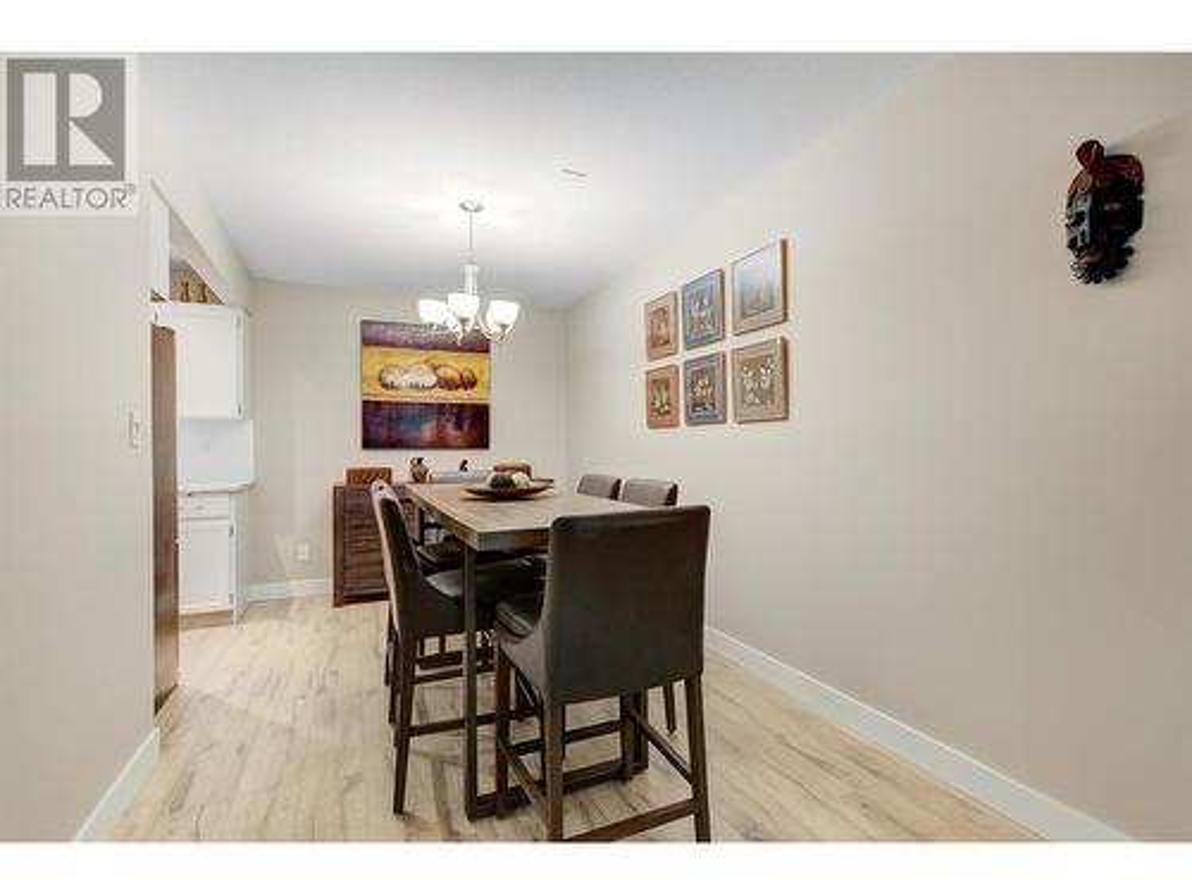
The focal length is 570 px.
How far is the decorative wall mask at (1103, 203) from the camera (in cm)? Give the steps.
Edges: (1096, 139), (1096, 284)
Physical span ≈ 36.3 cm
Span in pixels = 284 - 139 = 145 px
Depth = focal length · physical span / span in pixels = 570 · 36.3 / 145 = 142.7 cm
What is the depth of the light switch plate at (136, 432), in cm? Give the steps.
Edges: (136, 411), (136, 449)
Physical span ≈ 12.3 cm
Span in pixels = 449 - 411 = 38 px
Depth = focal length · physical span / span in pixels = 570 · 12.3 / 38 = 184.5 cm
